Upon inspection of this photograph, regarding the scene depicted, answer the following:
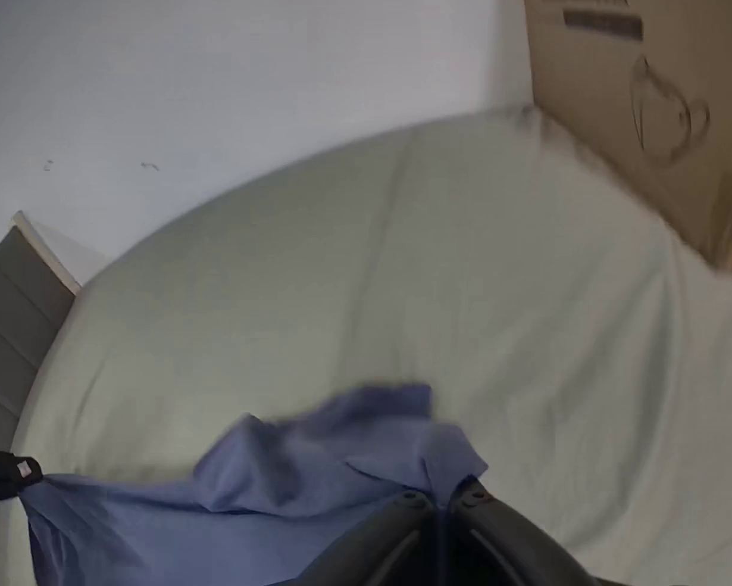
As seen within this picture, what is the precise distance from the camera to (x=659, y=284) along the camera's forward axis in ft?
0.752

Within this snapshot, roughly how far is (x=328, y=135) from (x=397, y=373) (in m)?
0.640

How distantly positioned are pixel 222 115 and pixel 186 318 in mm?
507

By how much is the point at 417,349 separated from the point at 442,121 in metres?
0.585

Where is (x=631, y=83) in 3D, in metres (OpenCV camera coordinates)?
(0.304, -0.282, 0.281)

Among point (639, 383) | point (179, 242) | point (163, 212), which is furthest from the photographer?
point (163, 212)

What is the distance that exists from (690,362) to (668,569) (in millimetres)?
160

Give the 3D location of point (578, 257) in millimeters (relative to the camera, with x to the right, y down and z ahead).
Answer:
(203, -40, 284)

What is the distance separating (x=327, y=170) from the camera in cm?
63.9

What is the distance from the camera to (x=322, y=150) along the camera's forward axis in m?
0.747

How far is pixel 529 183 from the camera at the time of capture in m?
0.398

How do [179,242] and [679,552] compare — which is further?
[179,242]

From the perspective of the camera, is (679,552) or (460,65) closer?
(679,552)

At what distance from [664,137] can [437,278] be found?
1.034 ft

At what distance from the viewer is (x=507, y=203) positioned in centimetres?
37.9

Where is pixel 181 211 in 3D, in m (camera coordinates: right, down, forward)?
(-0.509, -0.228, 0.841)

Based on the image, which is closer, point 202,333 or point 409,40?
point 202,333

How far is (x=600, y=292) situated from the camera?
248 millimetres

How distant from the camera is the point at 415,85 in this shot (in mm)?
650

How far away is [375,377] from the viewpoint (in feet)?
0.884

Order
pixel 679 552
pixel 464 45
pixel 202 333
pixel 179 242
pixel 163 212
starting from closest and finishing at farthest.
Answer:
pixel 679 552 < pixel 202 333 < pixel 464 45 < pixel 179 242 < pixel 163 212

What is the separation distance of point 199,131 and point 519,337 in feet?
2.690

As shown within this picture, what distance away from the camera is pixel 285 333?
0.346 meters
